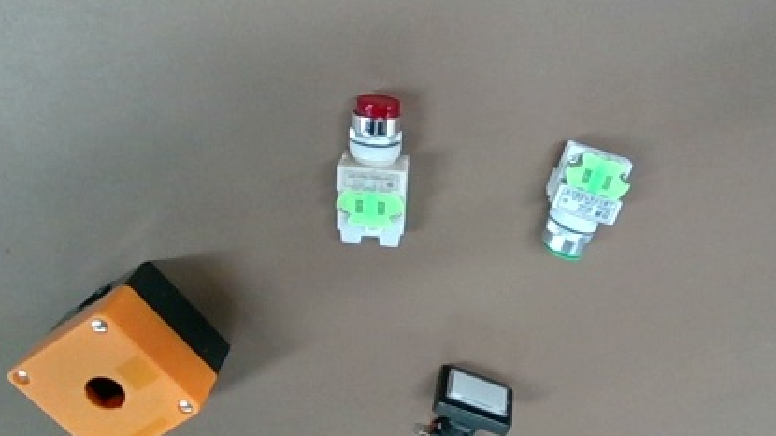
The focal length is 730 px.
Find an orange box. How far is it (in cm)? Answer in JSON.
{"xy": [122, 367], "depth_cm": 38.7}
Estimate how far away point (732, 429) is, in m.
0.50
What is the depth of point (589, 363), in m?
0.47
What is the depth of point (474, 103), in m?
0.40
